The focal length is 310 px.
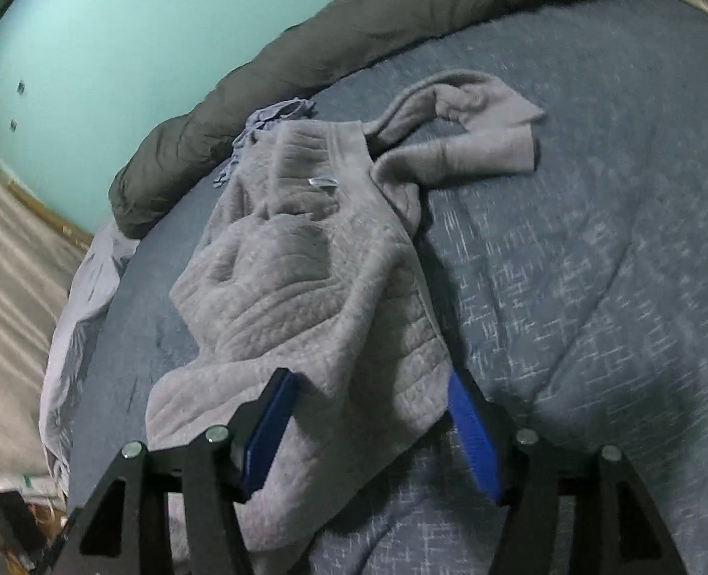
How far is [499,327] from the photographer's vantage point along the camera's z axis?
0.165 meters

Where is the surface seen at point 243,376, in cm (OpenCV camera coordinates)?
(-5.3, 4.2, 13.6)

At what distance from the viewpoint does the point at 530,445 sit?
6.4 centimetres

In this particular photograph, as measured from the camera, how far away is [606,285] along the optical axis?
0.136m

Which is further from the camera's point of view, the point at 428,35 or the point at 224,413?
the point at 428,35

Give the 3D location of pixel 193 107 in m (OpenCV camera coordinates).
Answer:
(-0.605, -0.670, 0.892)

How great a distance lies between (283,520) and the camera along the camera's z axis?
110 mm

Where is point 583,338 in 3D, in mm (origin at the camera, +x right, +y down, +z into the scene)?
(125, 28, 132)

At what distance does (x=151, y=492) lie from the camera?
54 millimetres

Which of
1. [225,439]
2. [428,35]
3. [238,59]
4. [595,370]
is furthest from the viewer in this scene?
[238,59]

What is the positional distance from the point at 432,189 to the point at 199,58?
1.057 meters

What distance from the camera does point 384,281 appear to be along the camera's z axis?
0.506 ft

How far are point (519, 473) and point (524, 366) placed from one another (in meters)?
0.101

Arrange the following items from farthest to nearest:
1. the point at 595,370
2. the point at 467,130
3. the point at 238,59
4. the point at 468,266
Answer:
the point at 238,59, the point at 467,130, the point at 468,266, the point at 595,370

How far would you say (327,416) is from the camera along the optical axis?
123 mm

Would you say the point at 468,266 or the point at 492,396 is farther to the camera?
the point at 468,266

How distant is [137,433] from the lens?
33.0 centimetres

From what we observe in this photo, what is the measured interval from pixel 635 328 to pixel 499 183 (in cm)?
15.4

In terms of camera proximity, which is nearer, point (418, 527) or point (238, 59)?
point (418, 527)

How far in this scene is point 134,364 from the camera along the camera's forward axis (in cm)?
45.4

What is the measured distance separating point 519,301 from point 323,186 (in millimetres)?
162

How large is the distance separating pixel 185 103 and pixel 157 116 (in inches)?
6.02

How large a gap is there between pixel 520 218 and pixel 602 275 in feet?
0.242
